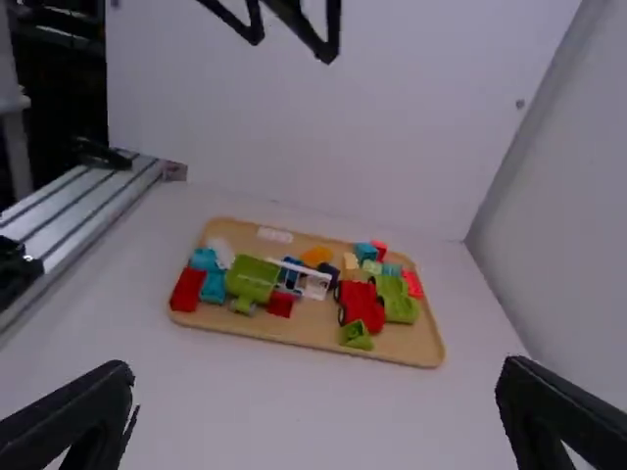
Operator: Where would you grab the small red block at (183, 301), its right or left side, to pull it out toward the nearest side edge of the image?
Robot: left
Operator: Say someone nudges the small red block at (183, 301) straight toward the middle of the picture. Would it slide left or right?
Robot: right
